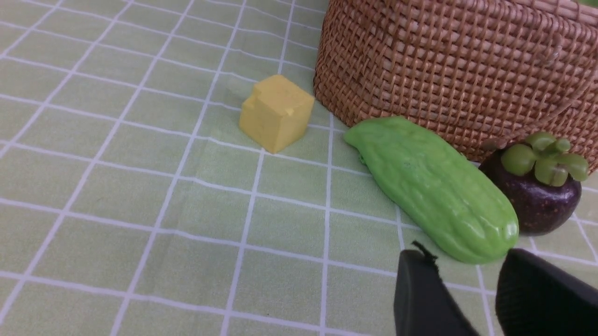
Question: Find the depth of point [573, 72]. Report lengths in cm.
Answer: 27.4

Question: How far back from the lens is point [296, 208]? Report lengths in cm.
Answer: 26.8

Question: Camera-to-point [210, 91] range? Report lengths in cm.
Answer: 33.1

Question: Need depth of point [84, 199] from the camera. Report lengths in cm.
Answer: 23.9

